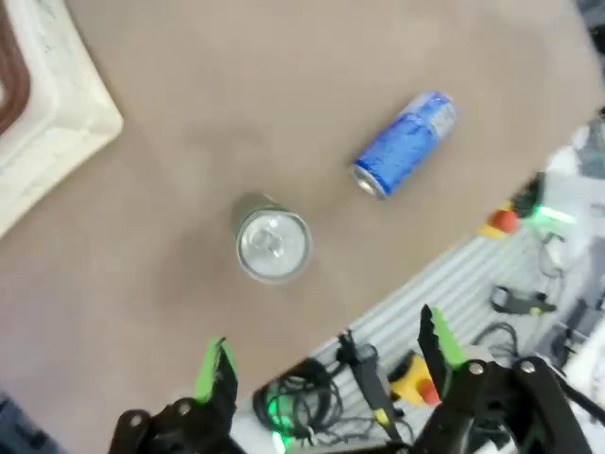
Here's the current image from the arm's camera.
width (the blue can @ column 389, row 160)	50 mm
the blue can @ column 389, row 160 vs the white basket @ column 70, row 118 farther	the blue can
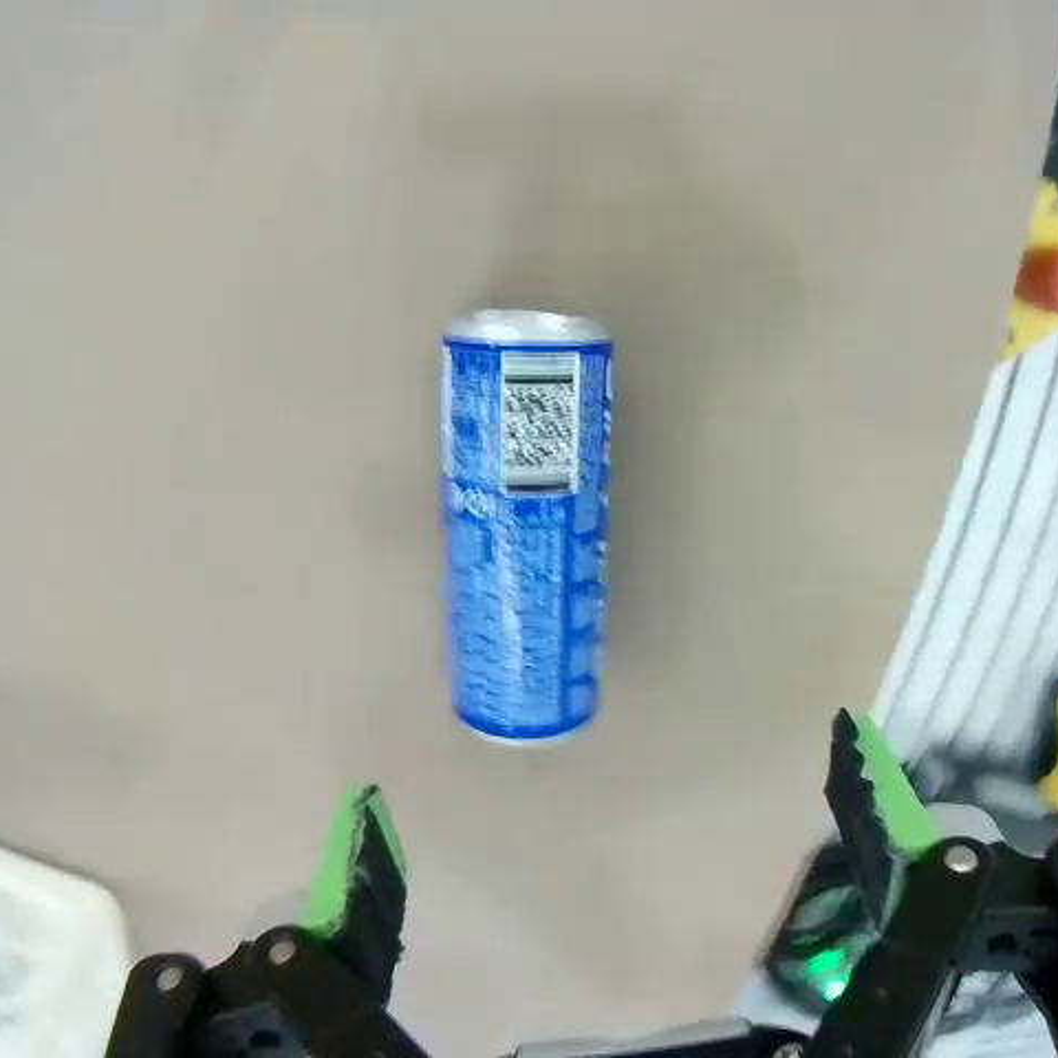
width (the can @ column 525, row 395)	48 mm
